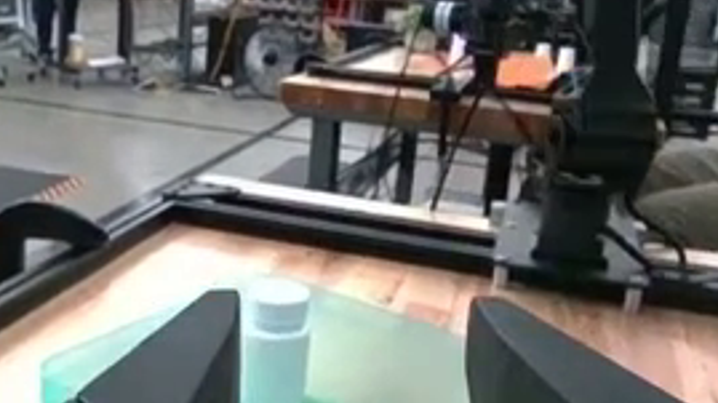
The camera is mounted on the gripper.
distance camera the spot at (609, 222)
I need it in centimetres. around 79.9 centimetres
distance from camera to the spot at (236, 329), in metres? around 0.099 metres
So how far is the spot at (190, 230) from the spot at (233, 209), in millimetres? around 49 millimetres
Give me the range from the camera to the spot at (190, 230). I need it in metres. around 0.836 metres
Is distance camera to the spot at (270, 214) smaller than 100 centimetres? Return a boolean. true
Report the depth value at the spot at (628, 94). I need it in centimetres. around 71.2 centimetres
